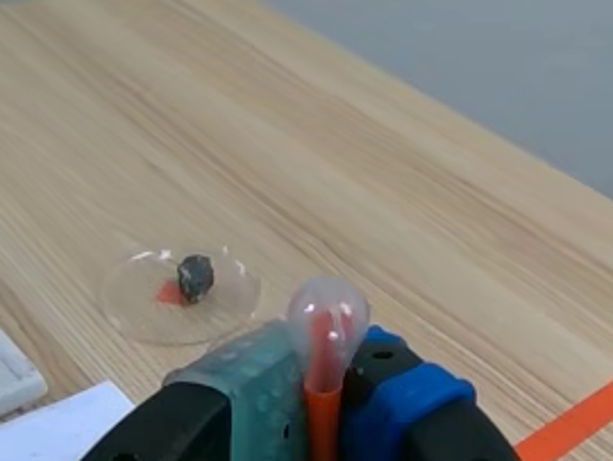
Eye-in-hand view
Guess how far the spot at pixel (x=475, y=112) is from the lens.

1.342 m

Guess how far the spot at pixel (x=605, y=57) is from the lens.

1.226 m

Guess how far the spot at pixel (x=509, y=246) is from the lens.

0.591 m

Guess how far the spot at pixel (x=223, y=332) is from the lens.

0.501 m

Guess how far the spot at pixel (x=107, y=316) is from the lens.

0.508 m

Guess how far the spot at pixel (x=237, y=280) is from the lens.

0.542 m

